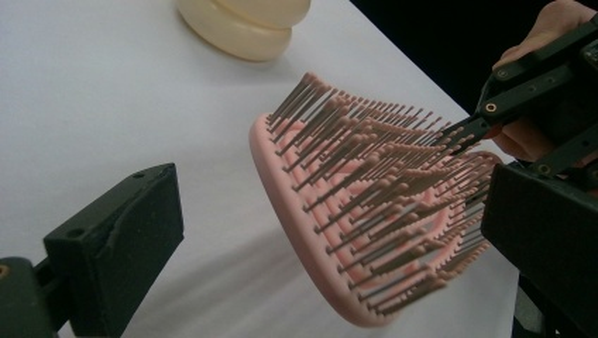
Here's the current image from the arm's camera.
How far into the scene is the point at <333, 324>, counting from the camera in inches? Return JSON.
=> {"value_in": 6.0}
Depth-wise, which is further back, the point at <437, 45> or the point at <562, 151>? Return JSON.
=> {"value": "point at <437, 45>"}
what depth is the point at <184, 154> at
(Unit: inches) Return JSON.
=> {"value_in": 6.6}
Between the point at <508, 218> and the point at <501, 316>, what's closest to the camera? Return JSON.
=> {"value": "point at <508, 218>"}
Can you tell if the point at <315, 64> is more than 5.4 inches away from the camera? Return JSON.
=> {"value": true}
